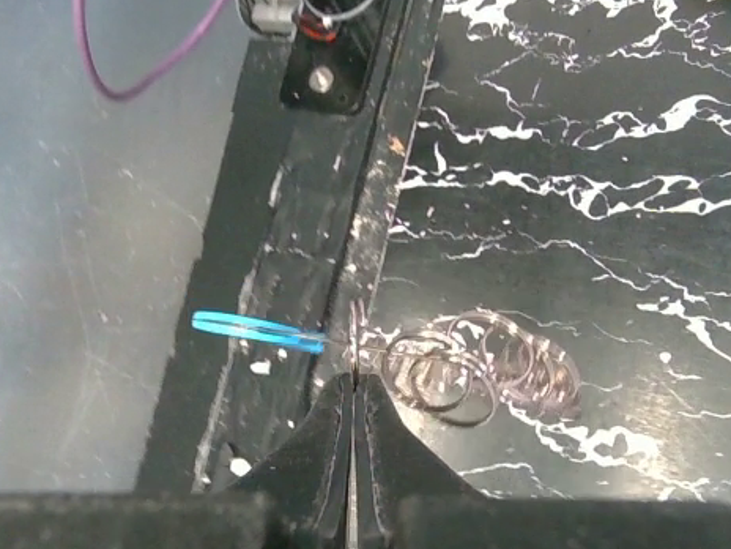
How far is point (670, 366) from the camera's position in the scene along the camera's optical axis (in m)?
0.38

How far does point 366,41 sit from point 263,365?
0.852 ft

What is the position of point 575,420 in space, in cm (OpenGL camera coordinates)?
(13.4, -9.3, -39.1)

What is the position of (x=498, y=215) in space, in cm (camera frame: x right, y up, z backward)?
(9.2, 4.0, -43.1)

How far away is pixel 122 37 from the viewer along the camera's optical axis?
0.57 m

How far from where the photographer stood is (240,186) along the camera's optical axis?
500 mm

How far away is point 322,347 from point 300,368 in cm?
2.5

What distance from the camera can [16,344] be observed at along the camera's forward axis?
21.38 inches

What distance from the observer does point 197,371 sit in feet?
1.57

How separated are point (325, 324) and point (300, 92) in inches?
7.26

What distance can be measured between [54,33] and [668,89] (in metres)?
0.54

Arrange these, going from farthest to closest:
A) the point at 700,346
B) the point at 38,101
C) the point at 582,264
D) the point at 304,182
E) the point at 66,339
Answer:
the point at 38,101 > the point at 66,339 > the point at 304,182 > the point at 582,264 > the point at 700,346

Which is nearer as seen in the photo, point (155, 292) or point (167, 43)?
point (155, 292)

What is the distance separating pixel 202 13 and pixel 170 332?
27.7cm

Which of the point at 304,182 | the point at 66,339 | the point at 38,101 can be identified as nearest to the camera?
the point at 304,182

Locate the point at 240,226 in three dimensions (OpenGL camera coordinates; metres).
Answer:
(-0.099, 0.038, -0.493)

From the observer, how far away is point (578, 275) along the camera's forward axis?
0.41 m

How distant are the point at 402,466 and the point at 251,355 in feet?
1.30

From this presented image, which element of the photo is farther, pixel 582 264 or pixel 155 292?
pixel 155 292

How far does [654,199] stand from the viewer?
1.317 feet

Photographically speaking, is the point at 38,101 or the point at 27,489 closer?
the point at 27,489

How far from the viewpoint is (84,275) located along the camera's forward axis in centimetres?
53.3

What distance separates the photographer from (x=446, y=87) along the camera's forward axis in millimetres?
461
